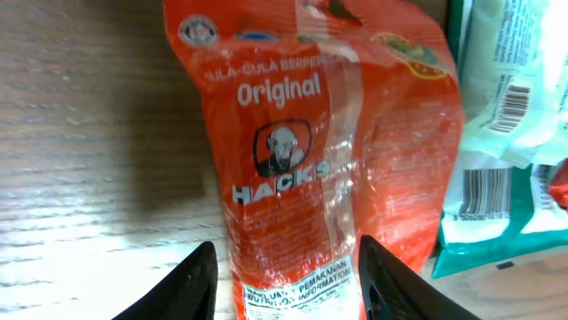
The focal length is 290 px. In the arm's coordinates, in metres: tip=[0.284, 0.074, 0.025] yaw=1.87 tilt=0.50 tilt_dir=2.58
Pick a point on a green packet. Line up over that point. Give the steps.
Green packet: pixel (503, 219)
Spot straight below the gripper: (280, 263)
Gap right in the image ≈ 0.157 m
Gap up in the image ≈ -0.011 m (measured parallel to the ground, though from here the point appears above the landing spot)
Image right, in the arm's axes = (cos(yaw), sin(yaw)) = (cos(1.87), sin(1.87)) = (-0.295, 0.956)
Image up, in the arm's axes = (-sin(yaw), cos(yaw)) = (-0.956, -0.295)
Move = gap right * image right + gap up * image up = 0.157 * (-0.295, 0.956) + (-0.011) * (-0.956, -0.295) = (-0.036, 0.153) m
New position = tip + move = (0.284, 0.074) + (-0.036, 0.153) = (0.248, 0.227) m
Length of the move = sqrt((-0.036)^2 + 0.153^2) = 0.157 m
Lined up before moving (within 0.02 m)? 0.157 >= 0.02, so no
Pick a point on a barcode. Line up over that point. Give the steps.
Barcode: pixel (513, 107)
Spot straight below the gripper: (280, 263)
Gap right in the image ≈ 0.121 m
Gap up in the image ≈ 0.055 m
Image right, in the arm's axes = (cos(yaw), sin(yaw)) = (cos(1.87), sin(1.87)) = (-0.295, 0.956)
Image up, in the arm's axes = (-sin(yaw), cos(yaw)) = (-0.956, -0.295)
Move = gap right * image right + gap up * image up = 0.121 * (-0.295, 0.956) + 0.055 * (-0.956, -0.295) = (-0.088, 0.099) m
New position = tip + move = (0.284, 0.074) + (-0.088, 0.099) = (0.196, 0.173) m
Length of the move = sqrt((-0.088)^2 + 0.099^2) = 0.132 m
Lined up before moving (within 0.02 m)? 0.132 >= 0.02, so no
